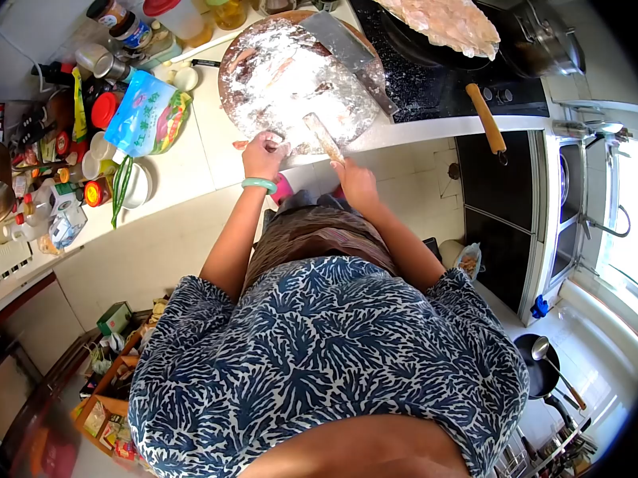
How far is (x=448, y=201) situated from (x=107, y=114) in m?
1.791

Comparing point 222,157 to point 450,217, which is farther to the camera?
point 450,217

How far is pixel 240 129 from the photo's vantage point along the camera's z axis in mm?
468

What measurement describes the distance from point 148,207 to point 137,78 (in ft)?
1.232

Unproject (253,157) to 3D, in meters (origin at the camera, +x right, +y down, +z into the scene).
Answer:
(-0.115, -0.146, 0.411)

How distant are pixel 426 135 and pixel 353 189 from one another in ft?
0.945

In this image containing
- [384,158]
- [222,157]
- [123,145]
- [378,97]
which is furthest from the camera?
[384,158]

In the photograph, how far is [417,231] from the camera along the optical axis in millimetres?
1563

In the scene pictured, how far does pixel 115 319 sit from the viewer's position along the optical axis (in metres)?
1.247

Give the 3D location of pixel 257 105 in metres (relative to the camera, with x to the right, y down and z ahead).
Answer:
(-0.126, -0.285, 0.456)

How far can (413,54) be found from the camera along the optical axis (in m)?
0.439

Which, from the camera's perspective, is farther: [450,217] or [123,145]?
[450,217]

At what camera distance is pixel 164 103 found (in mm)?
397

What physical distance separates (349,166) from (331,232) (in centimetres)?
15.3

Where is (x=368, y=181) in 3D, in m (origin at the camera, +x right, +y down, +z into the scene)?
(0.100, -0.114, 0.474)

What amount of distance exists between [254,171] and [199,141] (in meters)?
0.231

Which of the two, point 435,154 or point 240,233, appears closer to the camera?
point 240,233

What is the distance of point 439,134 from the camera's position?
1.807ft

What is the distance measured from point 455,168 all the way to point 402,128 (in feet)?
3.850

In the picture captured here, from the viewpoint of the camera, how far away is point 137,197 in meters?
0.506

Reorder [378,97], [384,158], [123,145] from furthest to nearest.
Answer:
[384,158] → [378,97] → [123,145]

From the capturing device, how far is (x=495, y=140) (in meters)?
0.343

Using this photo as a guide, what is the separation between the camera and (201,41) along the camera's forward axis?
0.409 meters
